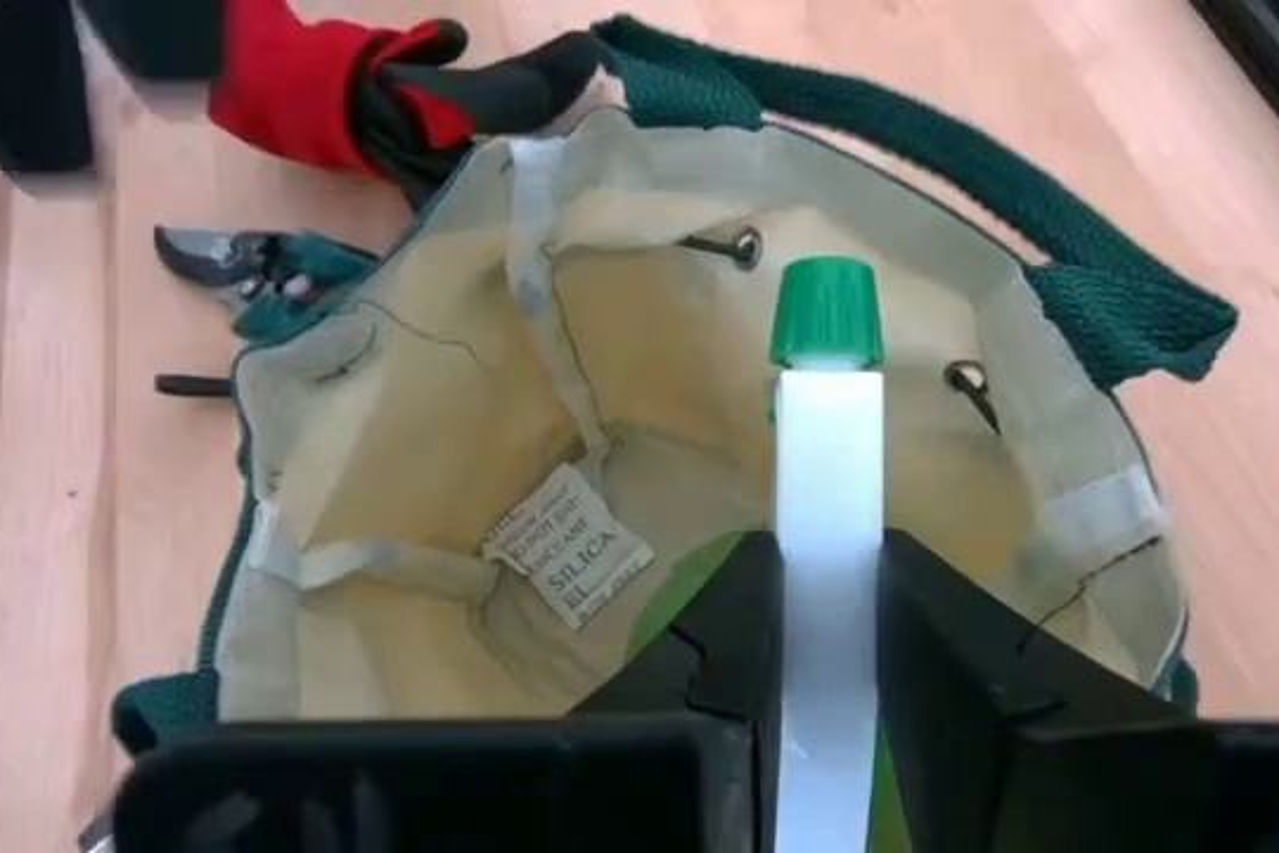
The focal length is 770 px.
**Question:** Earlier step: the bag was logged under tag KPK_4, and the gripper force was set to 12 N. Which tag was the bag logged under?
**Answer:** The bag was logged under tag KPK_4.

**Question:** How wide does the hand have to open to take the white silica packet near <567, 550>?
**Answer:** About 4.0 cm.

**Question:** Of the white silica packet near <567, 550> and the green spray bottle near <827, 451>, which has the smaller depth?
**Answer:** The green spray bottle.

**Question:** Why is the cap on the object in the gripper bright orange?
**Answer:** The cap is green, not orange.

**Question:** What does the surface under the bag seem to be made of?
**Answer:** Light-coloured wood

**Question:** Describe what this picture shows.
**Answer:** A black gripper holds a white object with a green cap over an open fabric bag that has a silica packet inside, with pruning shears and a red and black glove-like item beside it.

